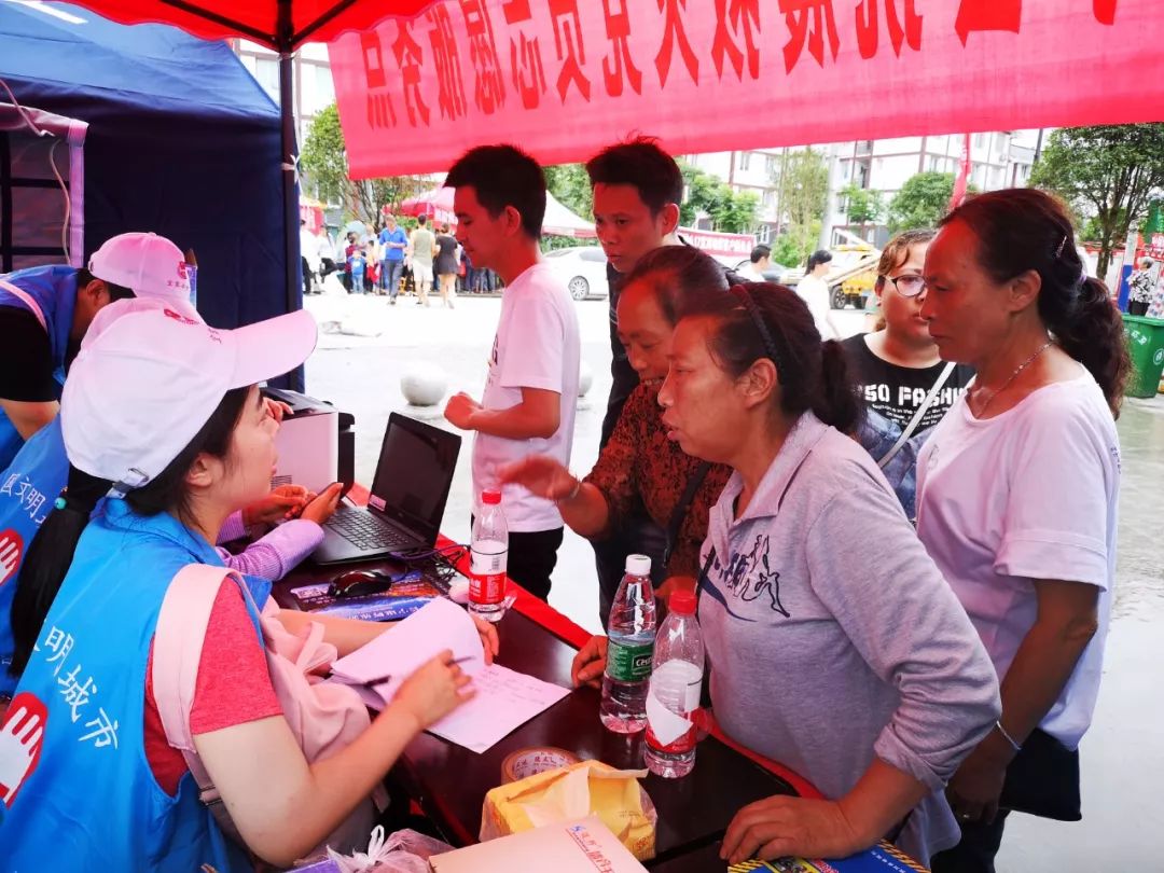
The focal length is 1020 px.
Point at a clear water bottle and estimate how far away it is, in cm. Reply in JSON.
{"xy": [675, 692], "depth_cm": 108.4}
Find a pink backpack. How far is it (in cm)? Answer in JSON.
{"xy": [290, 682], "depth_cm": 107.1}
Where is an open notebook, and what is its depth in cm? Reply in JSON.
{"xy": [465, 641], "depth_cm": 132.4}
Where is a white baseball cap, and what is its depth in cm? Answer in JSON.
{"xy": [163, 386], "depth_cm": 102.4}
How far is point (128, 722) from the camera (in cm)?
97.3
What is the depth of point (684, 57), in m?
1.777
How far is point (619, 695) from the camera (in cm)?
122.3
